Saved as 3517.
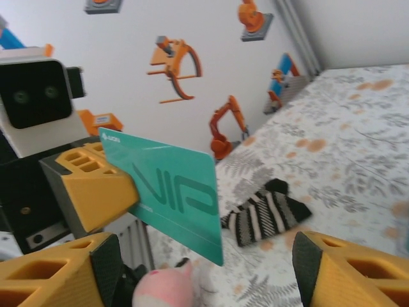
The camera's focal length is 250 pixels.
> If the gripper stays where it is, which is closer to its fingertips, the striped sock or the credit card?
The credit card.
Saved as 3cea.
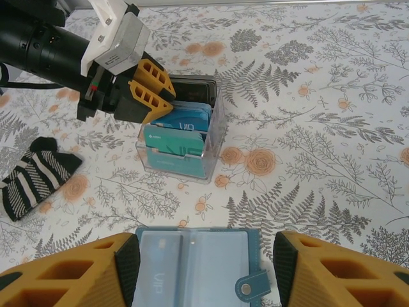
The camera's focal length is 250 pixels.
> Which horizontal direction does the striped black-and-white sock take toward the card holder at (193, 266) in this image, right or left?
Right.
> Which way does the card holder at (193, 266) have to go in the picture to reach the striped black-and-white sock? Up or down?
Up.
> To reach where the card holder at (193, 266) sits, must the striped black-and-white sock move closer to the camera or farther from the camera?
Closer.
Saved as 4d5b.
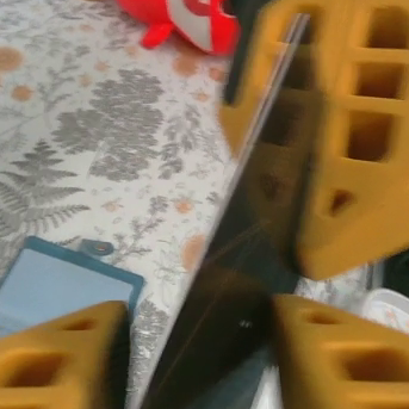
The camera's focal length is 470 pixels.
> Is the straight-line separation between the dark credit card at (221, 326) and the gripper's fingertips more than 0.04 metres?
No.
